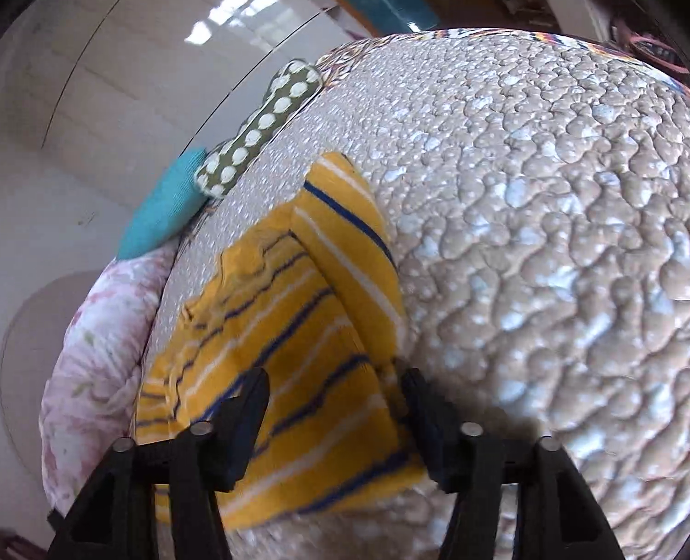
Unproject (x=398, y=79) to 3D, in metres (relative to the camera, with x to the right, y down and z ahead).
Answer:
(0.058, -0.214, 0.241)

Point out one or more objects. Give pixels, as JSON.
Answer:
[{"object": "sweater", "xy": [284, 360]}]

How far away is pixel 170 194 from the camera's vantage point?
25.94 inches

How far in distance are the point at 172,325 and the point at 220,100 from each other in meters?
1.899

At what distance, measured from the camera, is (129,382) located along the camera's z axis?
52.0cm

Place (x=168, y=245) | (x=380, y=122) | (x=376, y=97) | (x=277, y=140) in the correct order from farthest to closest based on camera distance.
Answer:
(x=168, y=245) → (x=277, y=140) → (x=376, y=97) → (x=380, y=122)

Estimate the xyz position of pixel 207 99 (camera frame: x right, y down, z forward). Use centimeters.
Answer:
(-96.5, -133.1, 155.4)

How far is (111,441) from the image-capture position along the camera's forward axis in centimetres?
42.2

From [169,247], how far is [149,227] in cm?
17.7

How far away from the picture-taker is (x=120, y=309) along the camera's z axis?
571 millimetres

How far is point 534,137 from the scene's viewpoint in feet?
0.321

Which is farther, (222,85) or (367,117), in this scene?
(222,85)

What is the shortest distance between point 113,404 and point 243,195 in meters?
0.568

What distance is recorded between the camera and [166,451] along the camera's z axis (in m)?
0.057

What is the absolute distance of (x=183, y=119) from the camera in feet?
5.227

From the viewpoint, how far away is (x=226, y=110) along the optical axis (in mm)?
1656

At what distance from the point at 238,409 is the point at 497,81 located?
0.737 feet

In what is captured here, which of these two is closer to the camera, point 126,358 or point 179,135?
point 126,358
